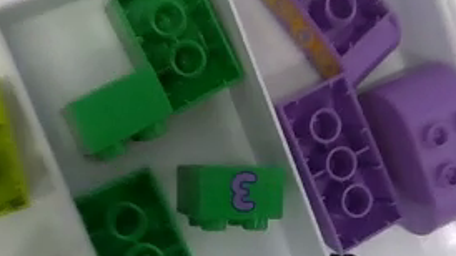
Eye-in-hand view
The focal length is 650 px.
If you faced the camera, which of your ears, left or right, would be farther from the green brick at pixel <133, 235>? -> left
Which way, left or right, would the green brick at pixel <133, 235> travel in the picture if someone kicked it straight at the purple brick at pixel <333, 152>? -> right
